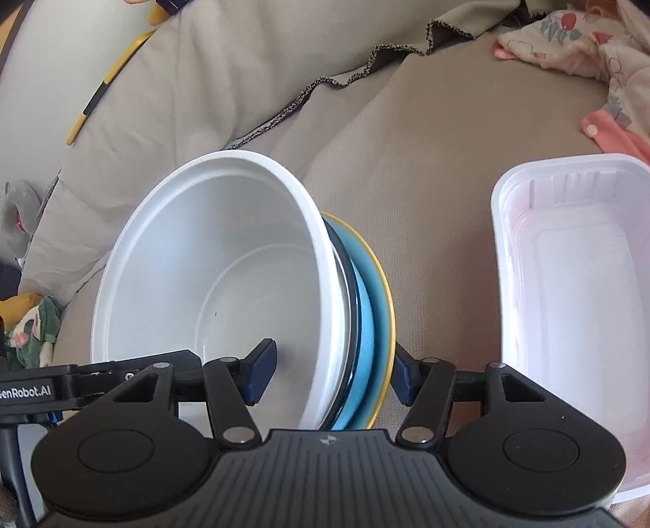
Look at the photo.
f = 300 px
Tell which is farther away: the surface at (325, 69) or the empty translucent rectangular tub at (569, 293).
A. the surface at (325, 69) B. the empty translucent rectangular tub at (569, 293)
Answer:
A. the surface at (325, 69)
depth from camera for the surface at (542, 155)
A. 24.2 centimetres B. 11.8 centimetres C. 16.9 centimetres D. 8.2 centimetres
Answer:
C. 16.9 centimetres
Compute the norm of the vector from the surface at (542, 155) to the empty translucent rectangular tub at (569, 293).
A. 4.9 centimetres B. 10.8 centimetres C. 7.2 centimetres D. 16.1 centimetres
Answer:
B. 10.8 centimetres
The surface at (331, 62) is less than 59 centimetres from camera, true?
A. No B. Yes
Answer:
B. Yes
